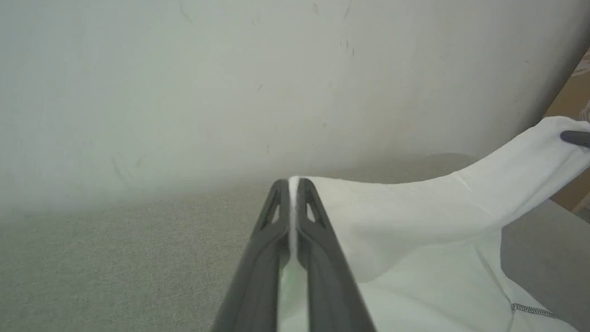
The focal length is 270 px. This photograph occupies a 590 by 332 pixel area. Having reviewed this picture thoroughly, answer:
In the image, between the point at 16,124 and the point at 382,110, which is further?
the point at 382,110

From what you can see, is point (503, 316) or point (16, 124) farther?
point (16, 124)

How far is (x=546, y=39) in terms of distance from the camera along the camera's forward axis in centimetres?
73.6

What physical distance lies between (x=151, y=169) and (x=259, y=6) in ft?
1.067

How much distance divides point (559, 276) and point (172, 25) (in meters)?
0.612

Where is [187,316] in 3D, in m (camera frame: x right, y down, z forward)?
(-0.094, 0.132, 0.246)

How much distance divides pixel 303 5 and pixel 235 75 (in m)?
0.155

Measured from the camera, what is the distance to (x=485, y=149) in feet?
3.185

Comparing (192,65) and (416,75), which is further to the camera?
(416,75)

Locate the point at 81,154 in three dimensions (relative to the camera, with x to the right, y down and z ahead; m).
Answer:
(-0.327, -0.018, 0.417)

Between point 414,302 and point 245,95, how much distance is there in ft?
1.256

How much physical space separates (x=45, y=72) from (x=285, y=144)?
1.272ft

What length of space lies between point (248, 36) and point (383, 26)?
265 millimetres

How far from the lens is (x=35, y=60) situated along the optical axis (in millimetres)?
323

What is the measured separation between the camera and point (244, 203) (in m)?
0.387

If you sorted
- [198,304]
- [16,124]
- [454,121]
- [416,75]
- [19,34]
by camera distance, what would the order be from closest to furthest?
[198,304]
[19,34]
[16,124]
[416,75]
[454,121]

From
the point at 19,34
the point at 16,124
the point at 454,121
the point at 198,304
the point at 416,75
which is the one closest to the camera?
the point at 198,304

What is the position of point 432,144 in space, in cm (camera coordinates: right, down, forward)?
(41.8, -6.4, 81.3)

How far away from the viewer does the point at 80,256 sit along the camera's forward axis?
0.945ft

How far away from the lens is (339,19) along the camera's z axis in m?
0.452

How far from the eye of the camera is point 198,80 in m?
0.420

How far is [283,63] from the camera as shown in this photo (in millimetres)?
460

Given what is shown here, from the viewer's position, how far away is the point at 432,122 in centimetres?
74.5
